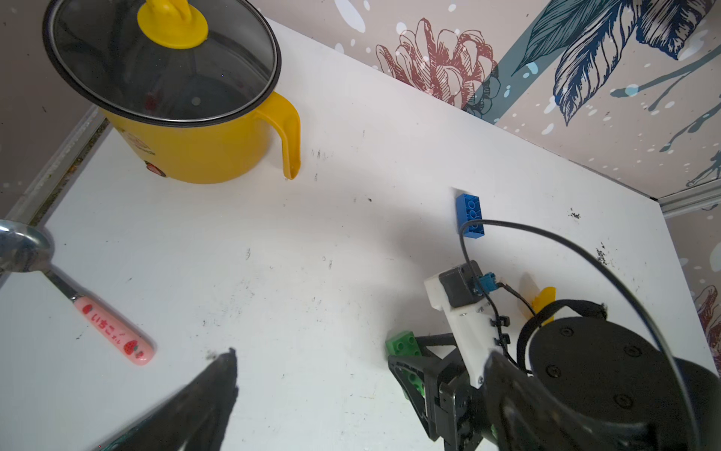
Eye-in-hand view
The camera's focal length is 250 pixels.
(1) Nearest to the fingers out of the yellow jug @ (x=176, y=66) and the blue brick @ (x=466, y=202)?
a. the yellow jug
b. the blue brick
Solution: a
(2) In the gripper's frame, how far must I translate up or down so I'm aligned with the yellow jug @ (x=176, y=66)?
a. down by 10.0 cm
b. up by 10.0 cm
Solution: b
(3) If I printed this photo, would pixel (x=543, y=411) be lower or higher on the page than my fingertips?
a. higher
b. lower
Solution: b
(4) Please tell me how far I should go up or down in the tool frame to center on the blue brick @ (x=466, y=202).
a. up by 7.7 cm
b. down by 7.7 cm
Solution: b
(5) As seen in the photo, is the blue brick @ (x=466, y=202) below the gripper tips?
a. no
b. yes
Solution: a
